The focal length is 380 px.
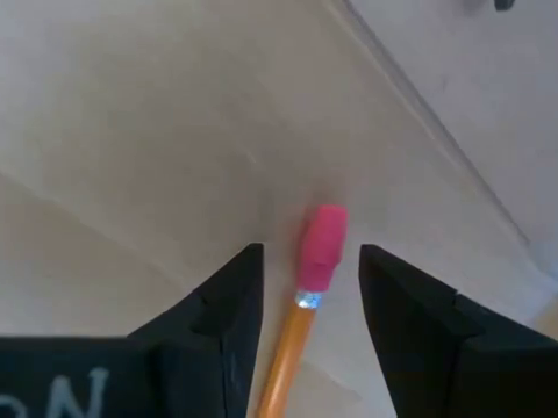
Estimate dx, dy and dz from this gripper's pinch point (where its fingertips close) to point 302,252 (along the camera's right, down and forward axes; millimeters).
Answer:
(-2, -5, 9)

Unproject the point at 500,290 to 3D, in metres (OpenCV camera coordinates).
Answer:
(0.088, 0.033, 0.150)

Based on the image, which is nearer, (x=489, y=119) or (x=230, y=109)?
(x=230, y=109)

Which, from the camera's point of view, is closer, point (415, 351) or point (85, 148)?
point (415, 351)

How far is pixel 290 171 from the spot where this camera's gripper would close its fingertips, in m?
0.03

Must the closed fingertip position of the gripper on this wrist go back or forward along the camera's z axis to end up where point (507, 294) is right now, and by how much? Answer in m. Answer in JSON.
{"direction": "forward", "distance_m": 0.042}

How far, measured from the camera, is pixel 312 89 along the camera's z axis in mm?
106

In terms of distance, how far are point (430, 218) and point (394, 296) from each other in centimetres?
5.8

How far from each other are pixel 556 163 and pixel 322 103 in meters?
0.09

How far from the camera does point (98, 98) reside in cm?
9.3

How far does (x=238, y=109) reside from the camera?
0.336 feet

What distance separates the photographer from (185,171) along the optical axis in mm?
104

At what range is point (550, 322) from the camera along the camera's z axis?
0.16m

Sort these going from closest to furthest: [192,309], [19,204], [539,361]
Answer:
[539,361], [192,309], [19,204]

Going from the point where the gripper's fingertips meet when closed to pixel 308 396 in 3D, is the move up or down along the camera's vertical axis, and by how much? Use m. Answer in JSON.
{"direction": "down", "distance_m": 0.051}

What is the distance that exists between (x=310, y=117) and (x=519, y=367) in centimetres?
8.0

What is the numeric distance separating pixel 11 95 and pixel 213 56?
0.160 feet

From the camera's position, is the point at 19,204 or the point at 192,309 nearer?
the point at 192,309

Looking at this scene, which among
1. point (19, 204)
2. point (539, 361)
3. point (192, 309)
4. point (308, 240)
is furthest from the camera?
point (308, 240)

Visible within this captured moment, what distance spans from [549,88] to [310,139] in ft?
0.28

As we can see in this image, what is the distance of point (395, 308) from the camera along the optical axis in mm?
80

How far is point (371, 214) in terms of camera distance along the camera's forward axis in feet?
0.41

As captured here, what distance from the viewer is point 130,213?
10.3 centimetres

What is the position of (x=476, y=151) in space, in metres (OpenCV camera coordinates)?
(0.066, -0.019, 0.126)

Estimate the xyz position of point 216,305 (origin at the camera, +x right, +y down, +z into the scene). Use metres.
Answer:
(-0.012, 0.019, 0.072)

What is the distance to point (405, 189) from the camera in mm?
124
